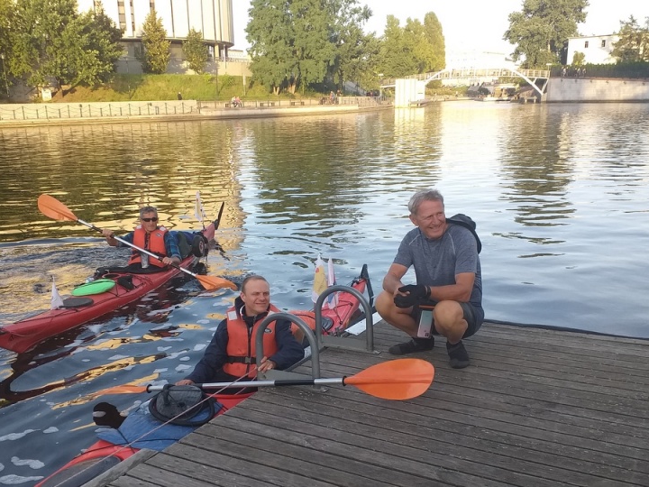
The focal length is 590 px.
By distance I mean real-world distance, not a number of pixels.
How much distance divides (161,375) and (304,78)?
75159 millimetres

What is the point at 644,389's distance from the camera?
5491 millimetres

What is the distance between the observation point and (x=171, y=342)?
9154 mm

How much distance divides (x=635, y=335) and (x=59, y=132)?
4979 cm

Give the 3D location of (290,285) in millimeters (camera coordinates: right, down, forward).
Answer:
(-678, 837, 11811)

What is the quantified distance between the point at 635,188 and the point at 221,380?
19.0 meters

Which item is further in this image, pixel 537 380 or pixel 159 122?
pixel 159 122

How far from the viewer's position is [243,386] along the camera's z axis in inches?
224

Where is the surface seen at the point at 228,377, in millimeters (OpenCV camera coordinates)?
(-1016, 1416, 6226)

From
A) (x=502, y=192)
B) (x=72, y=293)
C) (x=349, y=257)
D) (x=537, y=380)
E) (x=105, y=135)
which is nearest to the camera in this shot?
(x=537, y=380)

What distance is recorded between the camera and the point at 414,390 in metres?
5.15

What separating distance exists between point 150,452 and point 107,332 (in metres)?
5.30

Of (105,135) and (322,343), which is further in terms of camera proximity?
(105,135)

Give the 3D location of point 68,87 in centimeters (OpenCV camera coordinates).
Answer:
(-2789, -1708, 6356)

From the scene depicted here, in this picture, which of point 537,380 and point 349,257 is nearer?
point 537,380

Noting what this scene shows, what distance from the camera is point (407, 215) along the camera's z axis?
17.8m

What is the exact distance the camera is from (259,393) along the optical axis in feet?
18.3

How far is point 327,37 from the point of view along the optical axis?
79.4 metres

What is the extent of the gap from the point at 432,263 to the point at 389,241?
8.97 metres

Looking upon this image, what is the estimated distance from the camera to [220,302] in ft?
36.1

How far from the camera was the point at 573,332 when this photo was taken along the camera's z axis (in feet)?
23.9

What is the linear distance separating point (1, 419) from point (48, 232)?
1034 cm

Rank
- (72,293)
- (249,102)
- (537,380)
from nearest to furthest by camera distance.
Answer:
(537,380)
(72,293)
(249,102)
